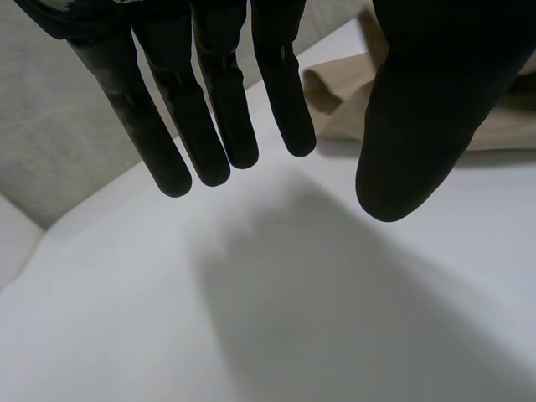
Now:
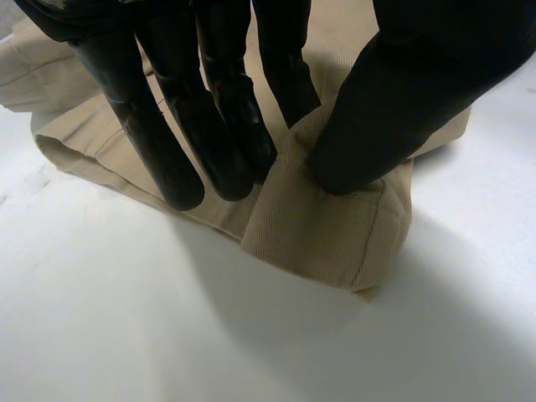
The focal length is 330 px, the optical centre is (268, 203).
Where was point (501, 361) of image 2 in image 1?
out of view
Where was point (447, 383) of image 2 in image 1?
out of view
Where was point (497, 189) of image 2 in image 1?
out of view
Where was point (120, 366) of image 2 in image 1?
out of view
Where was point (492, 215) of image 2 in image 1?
out of view
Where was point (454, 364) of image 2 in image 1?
out of view
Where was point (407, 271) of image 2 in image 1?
out of view
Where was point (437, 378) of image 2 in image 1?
out of view
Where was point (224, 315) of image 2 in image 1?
out of view
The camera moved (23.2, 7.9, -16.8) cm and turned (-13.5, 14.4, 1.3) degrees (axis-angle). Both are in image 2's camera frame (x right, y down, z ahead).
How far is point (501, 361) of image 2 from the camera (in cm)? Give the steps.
Same point in image 1: out of view, so can't triangulate
Depth by eye: about 11.4 cm
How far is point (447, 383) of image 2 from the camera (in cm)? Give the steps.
Same point in image 1: out of view, so can't triangulate
Depth by eye: about 11.4 cm
